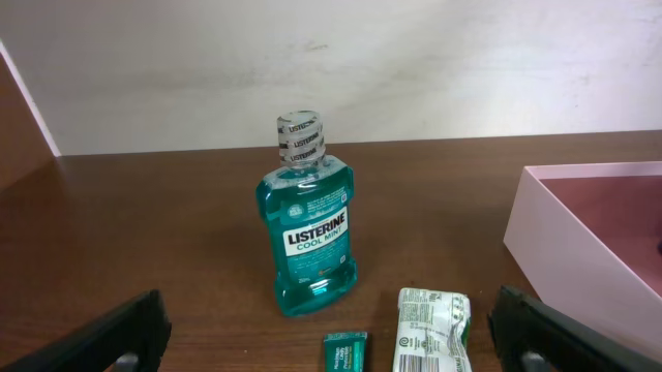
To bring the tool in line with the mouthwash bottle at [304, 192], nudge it left.
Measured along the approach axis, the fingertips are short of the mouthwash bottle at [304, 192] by 14.1 centimetres.
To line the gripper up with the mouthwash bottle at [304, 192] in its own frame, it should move 1.9 centimetres left and 3.6 centimetres down.
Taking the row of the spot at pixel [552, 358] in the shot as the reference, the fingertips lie above it.
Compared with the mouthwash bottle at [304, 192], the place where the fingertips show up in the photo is lower.
